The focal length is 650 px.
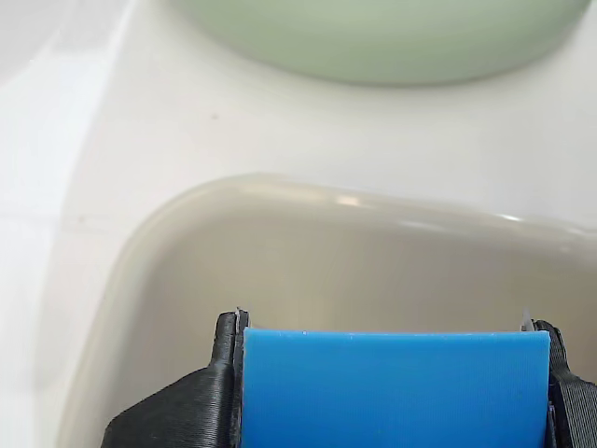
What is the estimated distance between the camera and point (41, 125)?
331 mm

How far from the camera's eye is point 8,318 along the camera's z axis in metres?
0.272

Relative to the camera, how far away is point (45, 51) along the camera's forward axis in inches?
14.21

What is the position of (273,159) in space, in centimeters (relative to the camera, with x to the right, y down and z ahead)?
(-2.0, -3.3, 31.3)

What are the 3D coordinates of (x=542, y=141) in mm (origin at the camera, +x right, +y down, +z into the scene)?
(118, -45, 315)

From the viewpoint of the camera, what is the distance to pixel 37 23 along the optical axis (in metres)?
0.376

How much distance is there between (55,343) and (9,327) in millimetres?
28

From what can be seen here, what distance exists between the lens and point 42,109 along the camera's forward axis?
337 mm

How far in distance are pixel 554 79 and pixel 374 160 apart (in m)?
0.122

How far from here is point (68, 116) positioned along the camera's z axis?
333 millimetres

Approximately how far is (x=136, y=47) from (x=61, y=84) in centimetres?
5.1

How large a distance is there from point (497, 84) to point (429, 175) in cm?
7.5

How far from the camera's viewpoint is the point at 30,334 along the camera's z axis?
10.58 inches

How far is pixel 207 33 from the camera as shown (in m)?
0.357

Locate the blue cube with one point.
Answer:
(396, 388)
